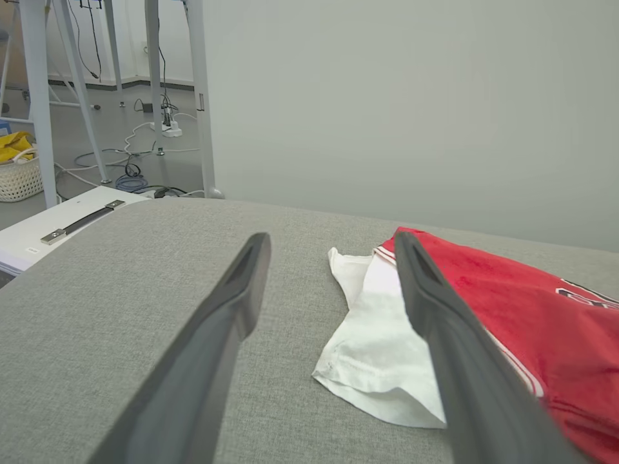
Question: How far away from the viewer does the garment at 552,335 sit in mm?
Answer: approx. 213 millimetres

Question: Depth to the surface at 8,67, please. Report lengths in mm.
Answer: approx. 1853 millimetres

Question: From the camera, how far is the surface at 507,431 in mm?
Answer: approx. 50 millimetres

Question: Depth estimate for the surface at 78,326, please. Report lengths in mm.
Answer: approx. 261 millimetres

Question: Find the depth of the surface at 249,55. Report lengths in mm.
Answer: approx. 566 millimetres

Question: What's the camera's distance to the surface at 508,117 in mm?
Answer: approx. 541 millimetres

